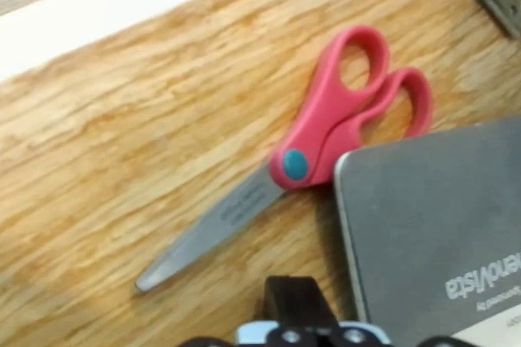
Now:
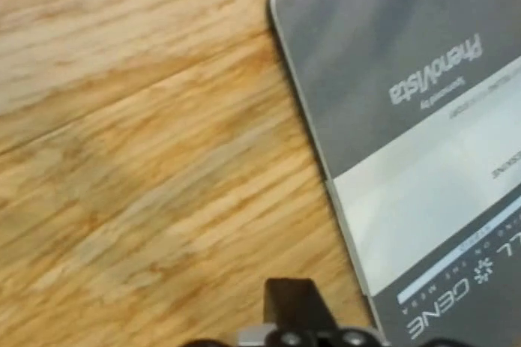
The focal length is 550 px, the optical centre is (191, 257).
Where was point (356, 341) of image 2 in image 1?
on the gripper
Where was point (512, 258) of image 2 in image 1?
out of view
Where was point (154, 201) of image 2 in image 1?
out of view
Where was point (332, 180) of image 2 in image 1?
out of view
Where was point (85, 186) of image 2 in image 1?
out of view
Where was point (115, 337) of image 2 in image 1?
out of view
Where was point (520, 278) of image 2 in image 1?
out of view
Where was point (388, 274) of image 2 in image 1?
out of view
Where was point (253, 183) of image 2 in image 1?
out of view
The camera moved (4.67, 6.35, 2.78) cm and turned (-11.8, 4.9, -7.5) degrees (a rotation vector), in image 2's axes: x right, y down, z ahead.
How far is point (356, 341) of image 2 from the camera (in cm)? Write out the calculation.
Same point in image 1: it moves with the camera, so can't triangulate
Estimated depth ≈ 12.7 cm
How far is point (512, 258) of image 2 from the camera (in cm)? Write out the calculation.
Same point in image 1: out of view, so can't triangulate
Estimated depth ≈ 27.7 cm
